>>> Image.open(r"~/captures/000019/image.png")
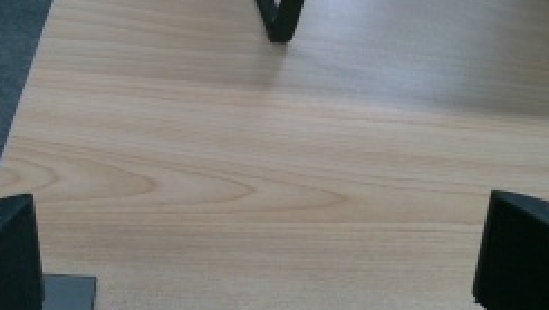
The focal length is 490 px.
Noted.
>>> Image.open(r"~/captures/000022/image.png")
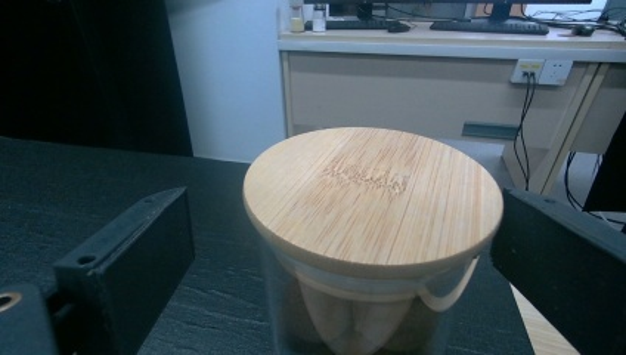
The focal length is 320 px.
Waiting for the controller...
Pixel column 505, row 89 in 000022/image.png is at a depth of 124.7 cm.
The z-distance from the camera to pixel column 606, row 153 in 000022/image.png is 104.0 cm.
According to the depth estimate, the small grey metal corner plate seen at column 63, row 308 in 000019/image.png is 15.1 cm from the camera.
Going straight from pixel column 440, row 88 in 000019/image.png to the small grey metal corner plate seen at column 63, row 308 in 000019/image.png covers 27.6 cm.
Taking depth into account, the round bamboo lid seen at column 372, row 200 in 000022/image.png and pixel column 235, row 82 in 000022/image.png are 156.0 cm apart.
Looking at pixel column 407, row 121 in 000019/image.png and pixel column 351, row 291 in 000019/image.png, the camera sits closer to pixel column 351, row 291 in 000019/image.png.
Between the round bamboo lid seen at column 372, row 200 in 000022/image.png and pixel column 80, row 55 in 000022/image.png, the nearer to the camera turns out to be the round bamboo lid seen at column 372, row 200 in 000022/image.png.
